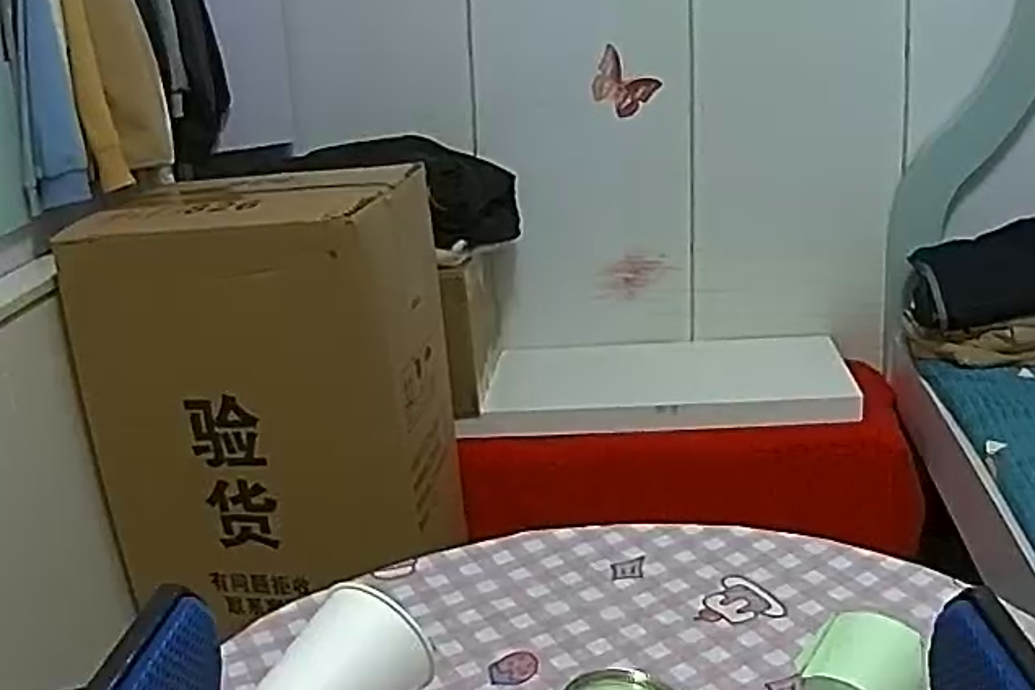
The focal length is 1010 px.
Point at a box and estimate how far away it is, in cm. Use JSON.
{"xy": [472, 288], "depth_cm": 166.2}
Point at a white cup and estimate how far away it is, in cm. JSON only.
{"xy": [365, 648], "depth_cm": 48.3}
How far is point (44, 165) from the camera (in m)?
1.261
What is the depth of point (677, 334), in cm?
192.3
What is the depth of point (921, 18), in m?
1.695
